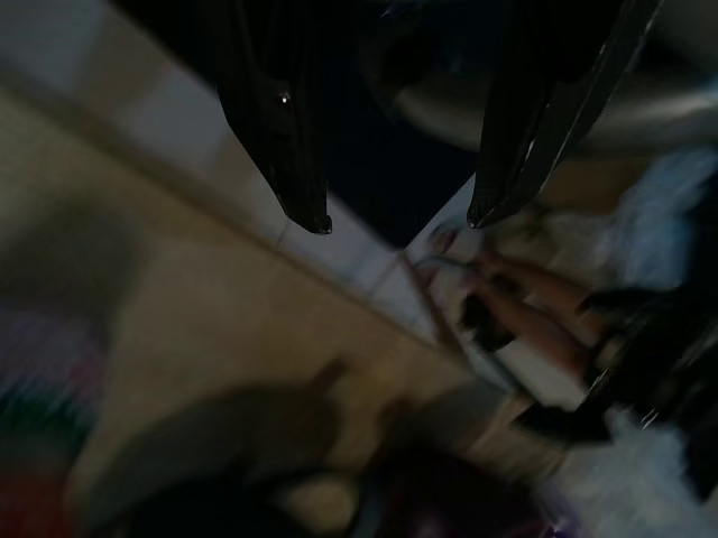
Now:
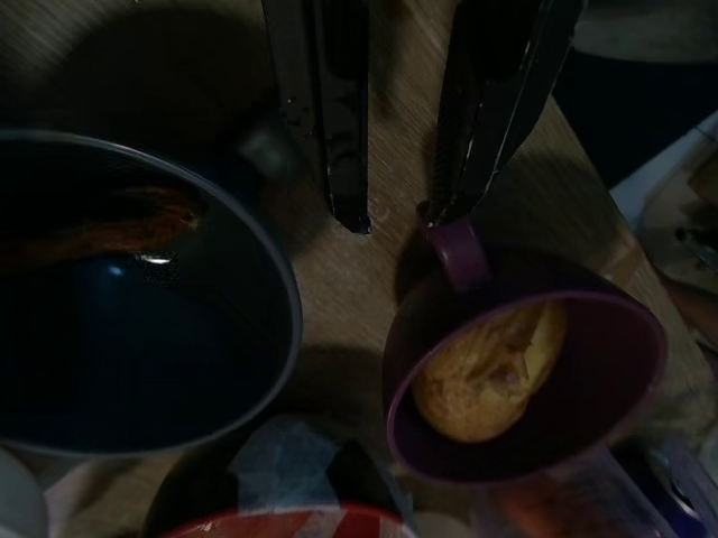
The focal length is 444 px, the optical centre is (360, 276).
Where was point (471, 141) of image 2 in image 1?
on the gripper
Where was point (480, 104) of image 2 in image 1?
on the gripper
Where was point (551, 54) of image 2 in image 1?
on the gripper
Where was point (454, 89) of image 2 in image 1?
on the gripper
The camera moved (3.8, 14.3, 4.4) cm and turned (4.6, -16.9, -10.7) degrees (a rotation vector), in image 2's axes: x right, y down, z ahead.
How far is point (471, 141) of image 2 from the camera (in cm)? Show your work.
Same point in image 1: it moves with the camera, so can't triangulate
Estimated depth ~ 7.5 cm
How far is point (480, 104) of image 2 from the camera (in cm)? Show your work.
Same point in image 1: it moves with the camera, so can't triangulate
Estimated depth ~ 6.9 cm
